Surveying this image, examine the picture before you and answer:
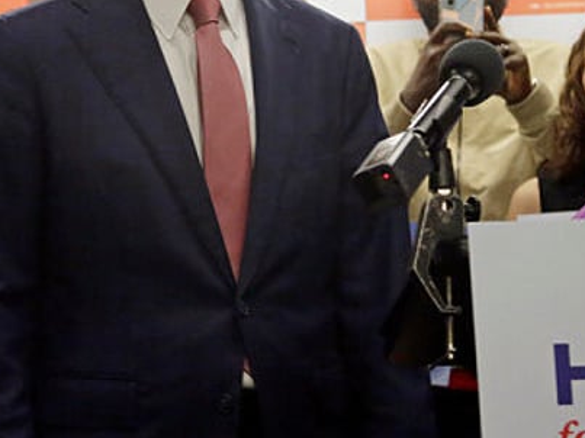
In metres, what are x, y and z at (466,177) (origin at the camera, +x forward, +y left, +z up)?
(3.67, -0.43, 0.10)

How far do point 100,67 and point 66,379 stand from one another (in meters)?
0.50

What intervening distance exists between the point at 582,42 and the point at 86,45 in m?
1.84

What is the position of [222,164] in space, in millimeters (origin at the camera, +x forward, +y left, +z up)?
(2348, 112, 87)

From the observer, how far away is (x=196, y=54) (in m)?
2.41

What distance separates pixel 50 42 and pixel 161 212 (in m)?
0.33

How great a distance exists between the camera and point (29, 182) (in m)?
2.22

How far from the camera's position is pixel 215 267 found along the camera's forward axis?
227cm

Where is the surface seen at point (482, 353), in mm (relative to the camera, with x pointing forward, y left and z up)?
(2100, -269, -190)

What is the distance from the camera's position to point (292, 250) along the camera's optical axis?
7.58ft

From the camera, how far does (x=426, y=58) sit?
12.3 ft

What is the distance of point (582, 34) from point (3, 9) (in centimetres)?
156

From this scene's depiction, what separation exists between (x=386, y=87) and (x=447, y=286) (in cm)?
175

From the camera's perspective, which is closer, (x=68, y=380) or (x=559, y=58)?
(x=68, y=380)

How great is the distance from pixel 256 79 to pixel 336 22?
0.19 metres

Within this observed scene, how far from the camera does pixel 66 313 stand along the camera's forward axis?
2.24 meters

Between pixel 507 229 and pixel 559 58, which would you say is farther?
pixel 559 58

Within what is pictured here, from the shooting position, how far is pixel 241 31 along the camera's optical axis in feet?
8.07

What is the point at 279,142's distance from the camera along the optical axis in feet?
7.69

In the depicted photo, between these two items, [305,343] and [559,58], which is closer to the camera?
[305,343]

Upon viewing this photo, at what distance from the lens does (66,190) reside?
2.25 metres
